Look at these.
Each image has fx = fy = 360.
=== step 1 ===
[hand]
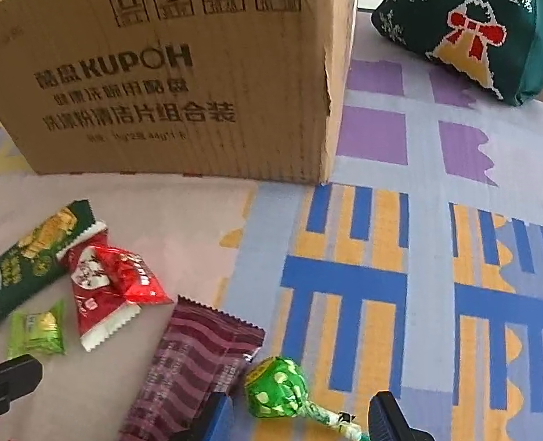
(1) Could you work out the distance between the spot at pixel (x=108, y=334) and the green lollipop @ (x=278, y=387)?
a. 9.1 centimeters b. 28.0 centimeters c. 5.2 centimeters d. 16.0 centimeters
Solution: a. 9.1 centimeters
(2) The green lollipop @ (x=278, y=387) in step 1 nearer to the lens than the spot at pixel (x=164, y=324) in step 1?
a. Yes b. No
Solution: a. Yes
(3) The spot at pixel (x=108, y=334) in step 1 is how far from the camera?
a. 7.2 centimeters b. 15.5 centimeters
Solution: b. 15.5 centimeters
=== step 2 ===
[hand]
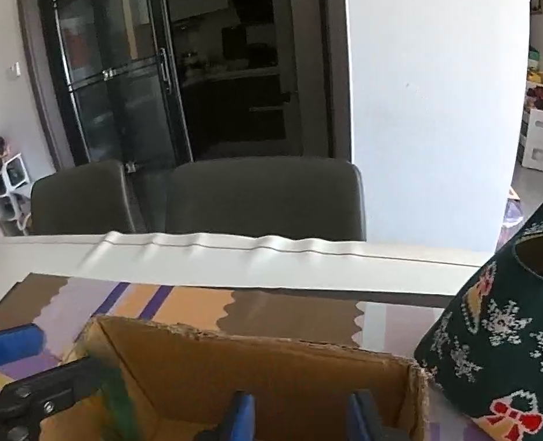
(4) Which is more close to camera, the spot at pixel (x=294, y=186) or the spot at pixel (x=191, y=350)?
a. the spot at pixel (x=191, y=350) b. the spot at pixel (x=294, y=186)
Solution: a. the spot at pixel (x=191, y=350)
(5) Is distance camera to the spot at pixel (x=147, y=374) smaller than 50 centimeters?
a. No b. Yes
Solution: b. Yes
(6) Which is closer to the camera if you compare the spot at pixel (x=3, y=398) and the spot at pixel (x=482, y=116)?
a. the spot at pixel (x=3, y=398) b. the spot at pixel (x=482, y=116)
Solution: a. the spot at pixel (x=3, y=398)
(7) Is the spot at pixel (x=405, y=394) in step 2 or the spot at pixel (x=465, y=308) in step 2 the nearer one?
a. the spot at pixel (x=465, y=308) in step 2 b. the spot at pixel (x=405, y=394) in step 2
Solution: b. the spot at pixel (x=405, y=394) in step 2
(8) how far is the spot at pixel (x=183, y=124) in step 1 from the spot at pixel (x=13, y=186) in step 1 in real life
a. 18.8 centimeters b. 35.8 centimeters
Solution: a. 18.8 centimeters
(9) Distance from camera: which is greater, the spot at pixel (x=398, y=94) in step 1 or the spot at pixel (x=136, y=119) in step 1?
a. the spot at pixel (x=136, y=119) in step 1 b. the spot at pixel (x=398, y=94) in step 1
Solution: b. the spot at pixel (x=398, y=94) in step 1
